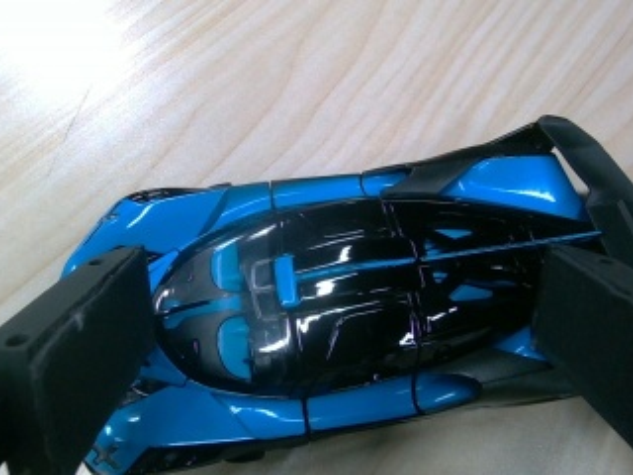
| proximity winner the spot at (145, 133) vs the spot at (135, 280) | spot at (135, 280) |
| the spot at (216, 32) z distance from camera (mm) | 170 |
| closest between the spot at (133, 32) and the spot at (618, 418) | spot at (618, 418) |
| the spot at (88, 60) camera distance (mm) | 160 |
| Euclidean distance the spot at (135, 280) to the spot at (145, 133) (mm) | 83 |
| measured depth of the spot at (390, 297) (mm) | 93 |
